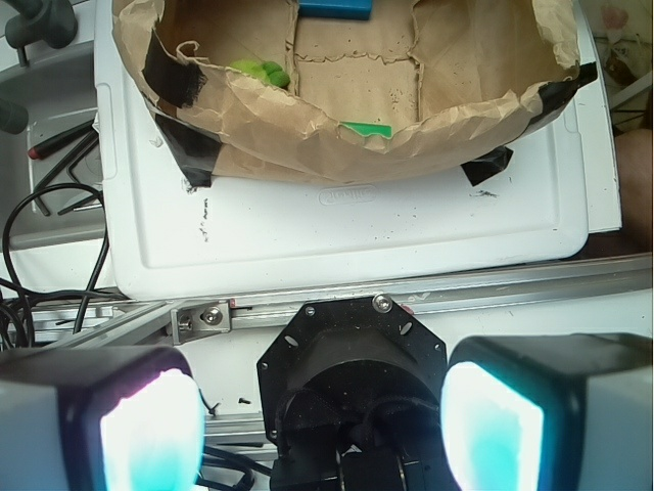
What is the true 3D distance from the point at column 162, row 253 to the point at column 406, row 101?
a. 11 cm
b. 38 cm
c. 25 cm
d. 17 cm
c
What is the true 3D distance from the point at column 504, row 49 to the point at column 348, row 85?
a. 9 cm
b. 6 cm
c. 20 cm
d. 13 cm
d
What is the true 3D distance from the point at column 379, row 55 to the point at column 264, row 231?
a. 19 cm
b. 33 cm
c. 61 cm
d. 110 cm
a
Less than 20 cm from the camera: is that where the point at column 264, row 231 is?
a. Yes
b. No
b
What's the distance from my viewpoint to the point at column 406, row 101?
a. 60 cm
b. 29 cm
b
